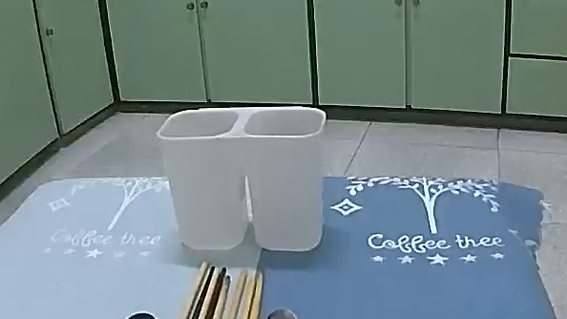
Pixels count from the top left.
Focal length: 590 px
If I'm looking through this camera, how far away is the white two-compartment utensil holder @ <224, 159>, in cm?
52.4 centimetres
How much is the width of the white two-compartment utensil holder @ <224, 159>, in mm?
142 millimetres
